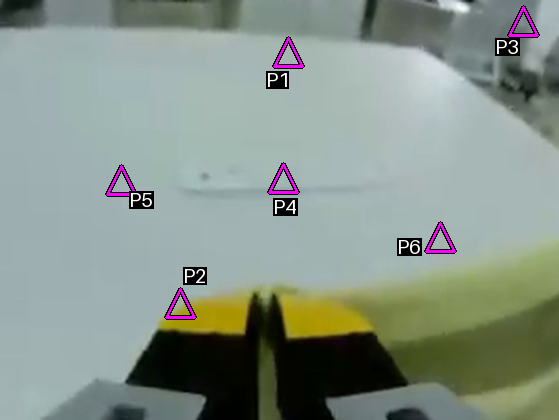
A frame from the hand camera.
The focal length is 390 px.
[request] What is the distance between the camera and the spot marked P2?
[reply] 30cm
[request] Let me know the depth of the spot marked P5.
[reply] 40cm
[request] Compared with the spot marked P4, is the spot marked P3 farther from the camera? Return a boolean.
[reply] True
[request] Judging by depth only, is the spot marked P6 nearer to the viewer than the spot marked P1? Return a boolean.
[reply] True
